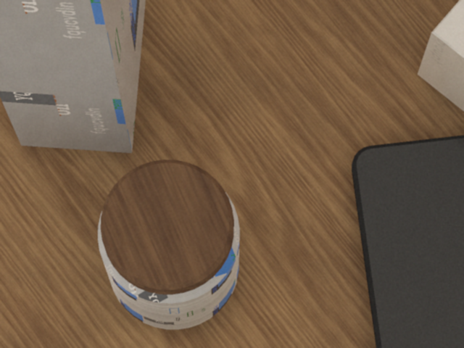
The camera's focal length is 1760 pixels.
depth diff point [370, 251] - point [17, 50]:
12 cm
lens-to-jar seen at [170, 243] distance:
74 cm
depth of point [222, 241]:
74 cm
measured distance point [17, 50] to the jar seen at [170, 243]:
11 cm
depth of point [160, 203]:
75 cm
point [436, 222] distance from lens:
84 cm
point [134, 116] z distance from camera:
85 cm
